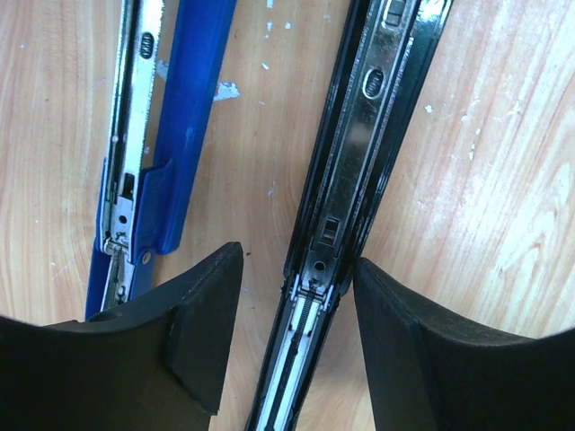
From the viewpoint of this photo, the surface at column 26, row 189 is 187 mm away.
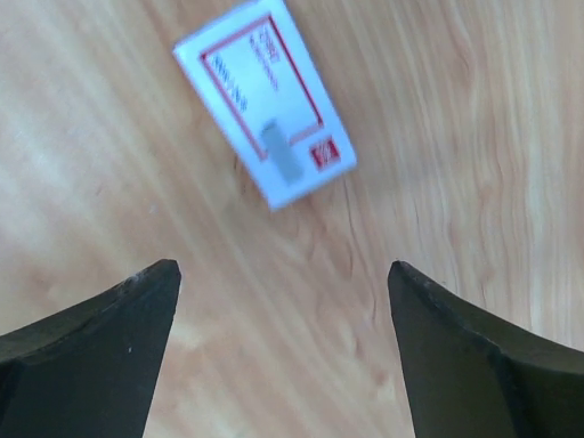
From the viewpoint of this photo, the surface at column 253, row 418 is 252 mm away.
